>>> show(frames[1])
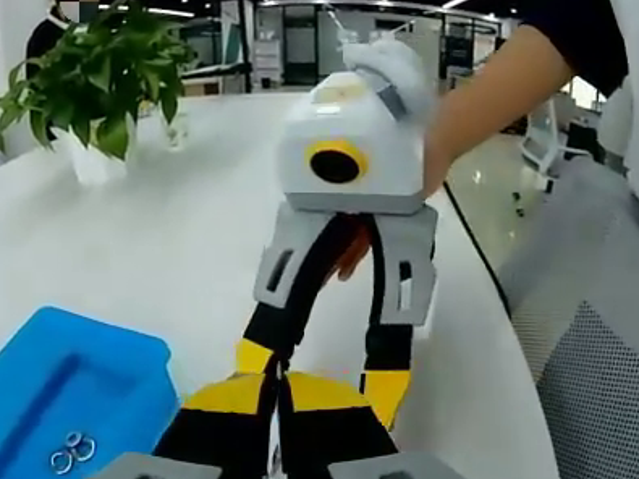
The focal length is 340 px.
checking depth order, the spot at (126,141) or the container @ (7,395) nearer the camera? The container @ (7,395)
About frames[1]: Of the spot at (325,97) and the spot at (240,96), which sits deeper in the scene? The spot at (240,96)
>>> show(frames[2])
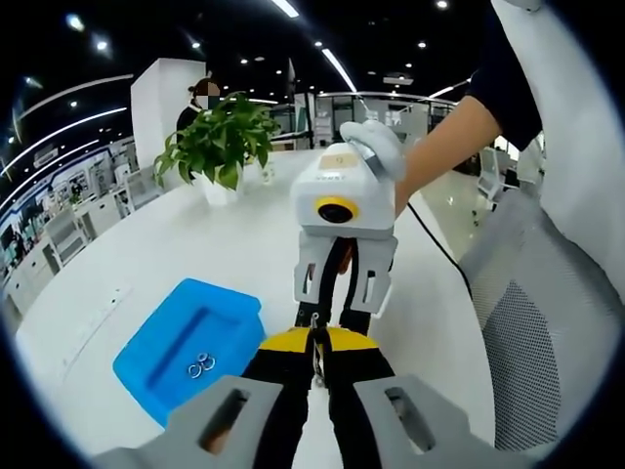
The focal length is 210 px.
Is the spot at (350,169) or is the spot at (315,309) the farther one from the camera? The spot at (315,309)
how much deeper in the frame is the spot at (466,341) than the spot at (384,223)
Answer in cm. 3 cm
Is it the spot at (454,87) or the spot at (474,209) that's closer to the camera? The spot at (474,209)
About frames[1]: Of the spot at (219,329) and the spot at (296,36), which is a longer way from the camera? The spot at (296,36)
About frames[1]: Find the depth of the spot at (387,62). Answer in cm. 14 cm
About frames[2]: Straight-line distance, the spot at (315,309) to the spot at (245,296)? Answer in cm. 9 cm
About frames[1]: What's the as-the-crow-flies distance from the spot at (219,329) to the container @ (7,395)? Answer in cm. 18 cm
